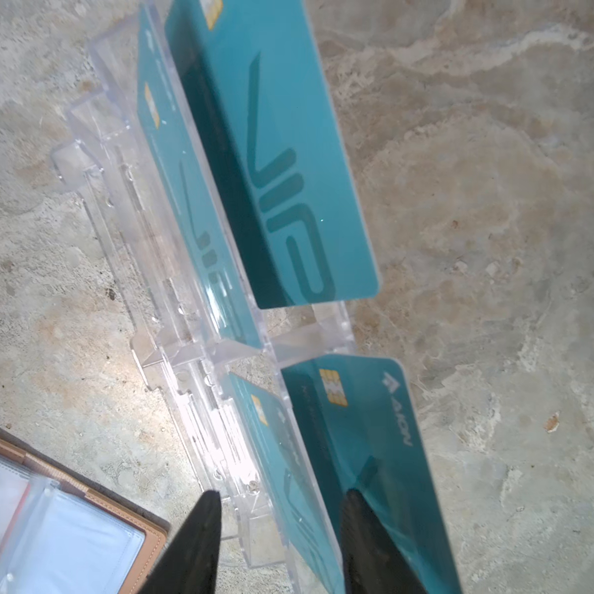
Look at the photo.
Pushing it away from the image centre, which direction does the teal credit card at (164, 116) go: left or right?
Answer: Left.
Which side of the photo is the teal credit card at (164, 116) not on, left or right?
Answer: Right.
